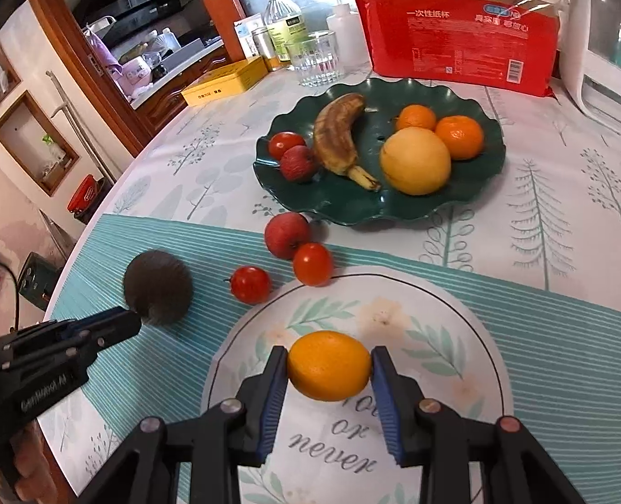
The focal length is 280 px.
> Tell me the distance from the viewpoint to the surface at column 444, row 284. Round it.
I'd estimate 17 cm.
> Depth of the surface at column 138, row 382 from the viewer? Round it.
About 19 cm from the camera.
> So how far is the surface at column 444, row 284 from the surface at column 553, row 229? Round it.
Looks like 11 cm.
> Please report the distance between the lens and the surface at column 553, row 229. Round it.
About 16 cm.
